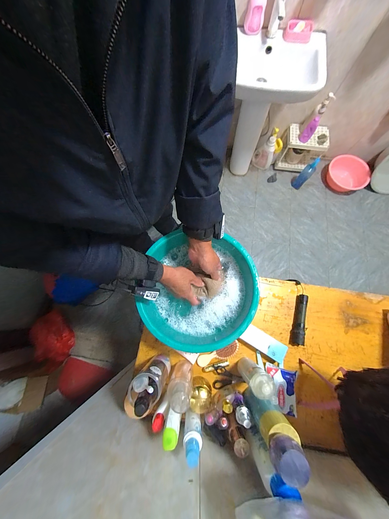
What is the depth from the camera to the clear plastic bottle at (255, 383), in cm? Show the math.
Edge pixels: (244, 357), (276, 404)
Real size parallel to the image plane ≈ 14.6 cm
Size in pixels = √((276 − 244)² + (404 − 357)²) = 57 px
Focal length ≈ 180 px
Depth = focal length × real size / size in pixels = 180 × 14.6 / 57 = 46.1 cm
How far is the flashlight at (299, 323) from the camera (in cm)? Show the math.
Edge pixels: (301, 294), (296, 346)
Real size parallel to the image plane ≈ 16.4 cm
Size in pixels = √((301 − 296)² + (346 − 294)²) = 52 px
Depth = focal length × real size / size in pixels = 180 × 16.4 / 52 = 56.8 cm
